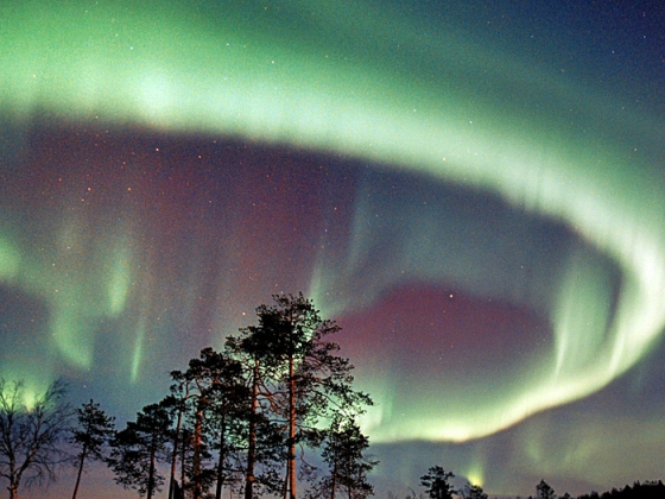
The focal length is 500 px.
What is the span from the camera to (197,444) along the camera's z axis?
3102 cm

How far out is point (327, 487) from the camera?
38334 mm

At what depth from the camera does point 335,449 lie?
153 feet

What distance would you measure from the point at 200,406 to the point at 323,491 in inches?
490

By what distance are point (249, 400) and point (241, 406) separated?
0.60 meters

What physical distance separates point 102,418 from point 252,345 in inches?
1461

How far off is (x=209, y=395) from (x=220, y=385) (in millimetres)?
2814

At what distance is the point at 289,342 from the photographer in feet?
91.5

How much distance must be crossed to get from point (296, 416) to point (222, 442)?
463 cm

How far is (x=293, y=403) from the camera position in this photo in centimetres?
2785

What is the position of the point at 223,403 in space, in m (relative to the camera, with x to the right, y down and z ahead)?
(-6.17, 8.87, 28.84)

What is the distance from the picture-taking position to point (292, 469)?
1036 inches

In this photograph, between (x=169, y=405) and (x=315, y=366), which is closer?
(x=315, y=366)

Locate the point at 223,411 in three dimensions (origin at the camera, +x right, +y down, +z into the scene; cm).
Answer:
(-603, 913, 2818)

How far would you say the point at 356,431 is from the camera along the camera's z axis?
157 feet

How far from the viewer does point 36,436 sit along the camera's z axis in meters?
39.3

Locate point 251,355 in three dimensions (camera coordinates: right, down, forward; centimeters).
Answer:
(-469, 626, 2928)

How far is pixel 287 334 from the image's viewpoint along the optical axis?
28015mm

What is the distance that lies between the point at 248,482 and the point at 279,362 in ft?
21.2

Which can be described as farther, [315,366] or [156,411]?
[156,411]
